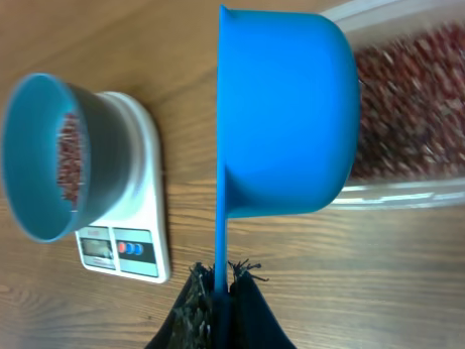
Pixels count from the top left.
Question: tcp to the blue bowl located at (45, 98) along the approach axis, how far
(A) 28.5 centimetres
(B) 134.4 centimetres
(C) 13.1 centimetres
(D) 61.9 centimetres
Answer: (A) 28.5 centimetres

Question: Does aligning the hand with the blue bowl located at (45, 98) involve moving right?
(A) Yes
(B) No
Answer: (B) No

